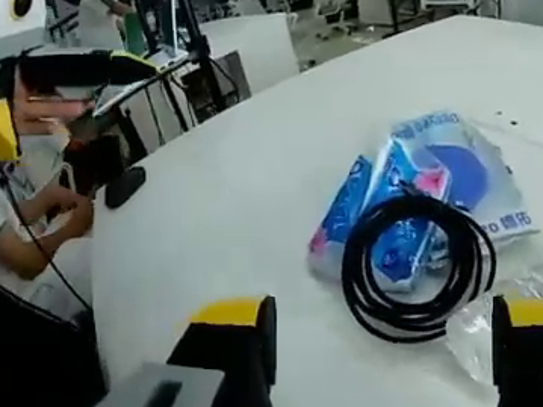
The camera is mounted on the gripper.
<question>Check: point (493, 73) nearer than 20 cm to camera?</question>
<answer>no</answer>
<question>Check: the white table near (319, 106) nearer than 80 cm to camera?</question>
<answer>yes</answer>
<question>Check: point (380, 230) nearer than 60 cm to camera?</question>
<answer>yes</answer>
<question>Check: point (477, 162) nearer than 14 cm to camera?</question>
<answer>no</answer>
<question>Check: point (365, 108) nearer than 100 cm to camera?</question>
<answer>yes</answer>
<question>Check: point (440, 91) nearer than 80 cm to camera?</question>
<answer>yes</answer>
